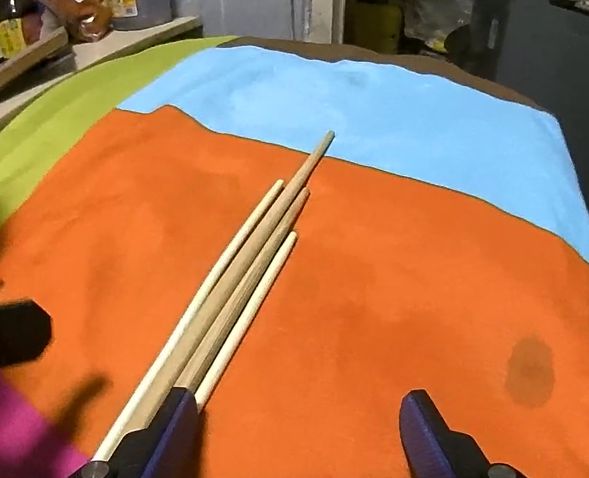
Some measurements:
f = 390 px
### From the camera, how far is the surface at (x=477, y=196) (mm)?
196 mm

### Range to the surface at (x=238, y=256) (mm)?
163 mm

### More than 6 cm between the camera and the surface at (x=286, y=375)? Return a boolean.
true

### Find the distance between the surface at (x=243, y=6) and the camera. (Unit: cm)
62.0 cm

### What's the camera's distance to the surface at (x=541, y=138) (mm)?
257 mm

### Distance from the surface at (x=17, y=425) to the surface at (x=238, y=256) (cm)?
11.6 cm

